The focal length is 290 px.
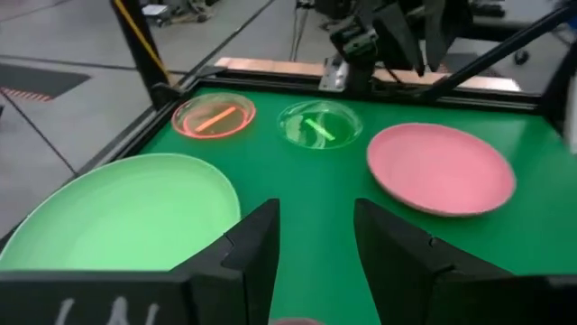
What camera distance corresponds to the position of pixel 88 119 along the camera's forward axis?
2.185m

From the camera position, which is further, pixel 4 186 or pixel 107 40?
pixel 107 40

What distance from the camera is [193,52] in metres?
3.058

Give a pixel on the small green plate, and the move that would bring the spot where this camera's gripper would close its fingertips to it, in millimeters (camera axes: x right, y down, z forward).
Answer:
[317,127], offset (40, -88, 430)

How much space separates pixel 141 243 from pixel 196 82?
0.433 metres

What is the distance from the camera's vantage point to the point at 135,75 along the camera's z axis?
2.725 m

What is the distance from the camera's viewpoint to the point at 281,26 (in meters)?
3.614

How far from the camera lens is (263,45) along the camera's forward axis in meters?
3.168

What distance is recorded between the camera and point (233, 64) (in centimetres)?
77.0

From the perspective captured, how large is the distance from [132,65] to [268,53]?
53.40 inches

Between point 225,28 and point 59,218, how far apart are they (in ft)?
12.307

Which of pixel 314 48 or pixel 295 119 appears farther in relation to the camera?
pixel 314 48

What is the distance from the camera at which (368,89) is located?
1.989 feet

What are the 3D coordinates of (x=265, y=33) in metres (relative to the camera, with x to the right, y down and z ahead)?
(-0.297, -1.548, 3.432)

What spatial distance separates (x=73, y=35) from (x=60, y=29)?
0.378m

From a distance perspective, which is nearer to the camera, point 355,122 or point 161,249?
point 161,249

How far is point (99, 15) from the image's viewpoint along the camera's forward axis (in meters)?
4.110

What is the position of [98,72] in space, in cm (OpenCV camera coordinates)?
(-184.9, -89.1, 278.4)
